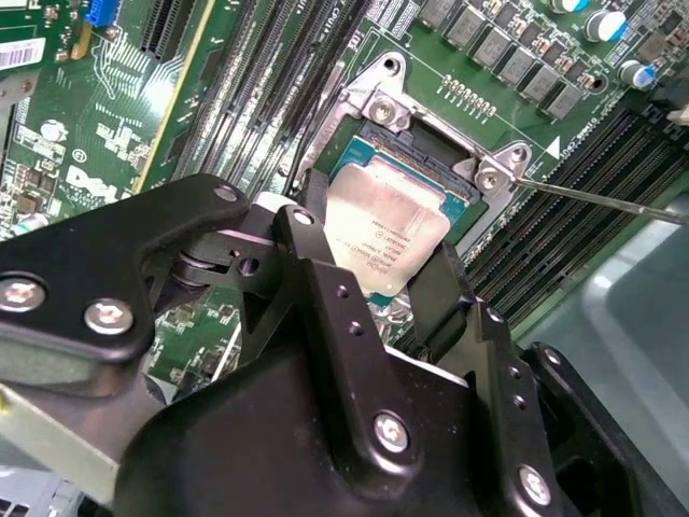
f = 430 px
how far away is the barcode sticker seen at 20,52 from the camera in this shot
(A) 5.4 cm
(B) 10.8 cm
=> B
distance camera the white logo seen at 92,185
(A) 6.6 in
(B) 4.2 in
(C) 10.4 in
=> A
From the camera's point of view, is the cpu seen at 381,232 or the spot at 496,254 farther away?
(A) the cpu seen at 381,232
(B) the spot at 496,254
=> B
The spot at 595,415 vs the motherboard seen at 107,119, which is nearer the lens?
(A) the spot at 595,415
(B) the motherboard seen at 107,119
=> A
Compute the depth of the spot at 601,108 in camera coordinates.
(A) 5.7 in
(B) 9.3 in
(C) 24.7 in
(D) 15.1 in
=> A
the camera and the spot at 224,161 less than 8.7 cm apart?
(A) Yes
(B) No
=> B
